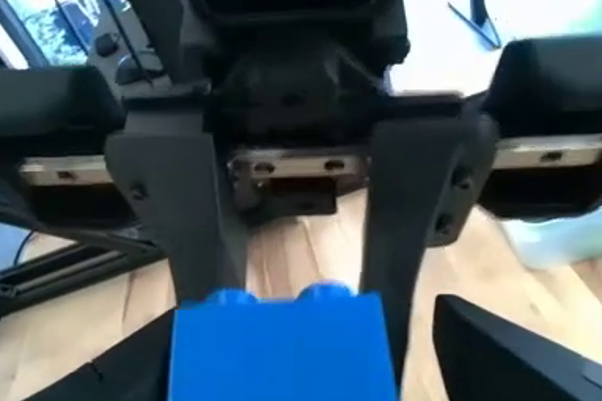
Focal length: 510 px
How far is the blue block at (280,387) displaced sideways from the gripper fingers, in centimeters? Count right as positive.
-1.0
